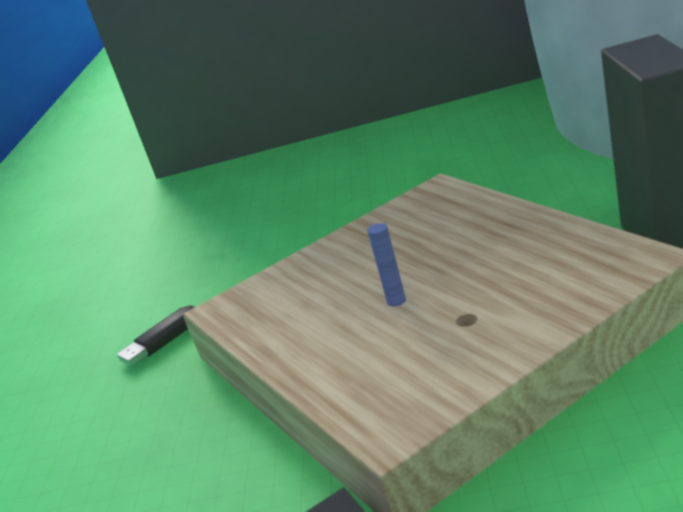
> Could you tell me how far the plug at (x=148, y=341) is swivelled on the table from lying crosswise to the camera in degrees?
46°
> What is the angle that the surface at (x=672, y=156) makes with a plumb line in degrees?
0°
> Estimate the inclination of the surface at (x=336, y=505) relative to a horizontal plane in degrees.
10°
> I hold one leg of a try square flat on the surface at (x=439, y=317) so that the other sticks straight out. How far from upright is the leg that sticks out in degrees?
0°
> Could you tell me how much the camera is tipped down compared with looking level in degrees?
28°
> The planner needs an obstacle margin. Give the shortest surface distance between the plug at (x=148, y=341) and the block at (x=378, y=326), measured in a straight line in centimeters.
2.8 cm
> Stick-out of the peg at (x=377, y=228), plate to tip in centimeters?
4.0 cm
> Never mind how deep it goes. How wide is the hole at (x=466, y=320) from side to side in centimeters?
1.0 cm
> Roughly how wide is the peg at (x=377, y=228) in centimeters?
0.9 cm
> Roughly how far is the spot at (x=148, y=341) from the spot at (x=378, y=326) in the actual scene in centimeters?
14.8 cm
